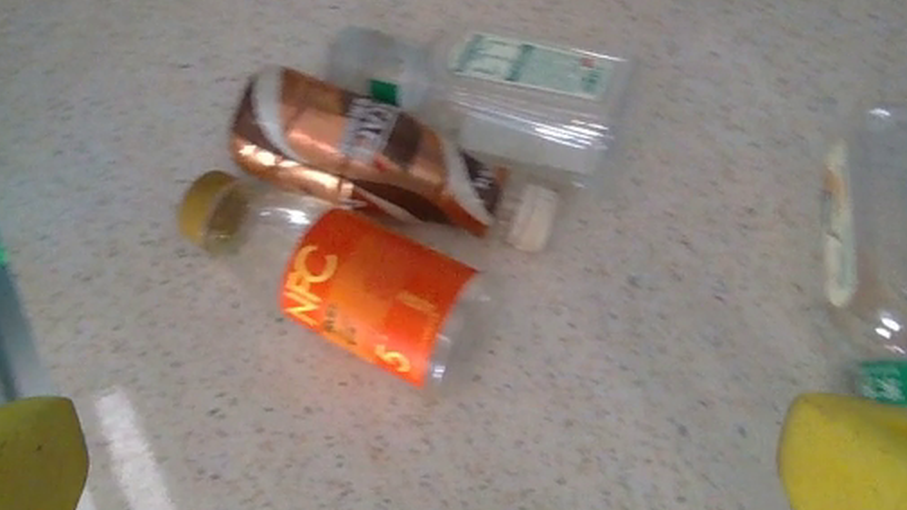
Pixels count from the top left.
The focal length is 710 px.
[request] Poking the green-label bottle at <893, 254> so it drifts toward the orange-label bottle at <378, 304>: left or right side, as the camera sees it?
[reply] right
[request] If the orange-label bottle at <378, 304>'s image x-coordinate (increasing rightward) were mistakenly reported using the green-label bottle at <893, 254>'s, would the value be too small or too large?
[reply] too large
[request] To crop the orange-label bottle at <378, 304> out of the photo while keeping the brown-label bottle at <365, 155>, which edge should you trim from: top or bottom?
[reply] bottom
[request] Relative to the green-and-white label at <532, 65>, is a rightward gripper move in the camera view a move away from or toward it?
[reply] toward
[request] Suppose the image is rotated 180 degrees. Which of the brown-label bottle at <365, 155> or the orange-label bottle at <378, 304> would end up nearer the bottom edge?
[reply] the brown-label bottle
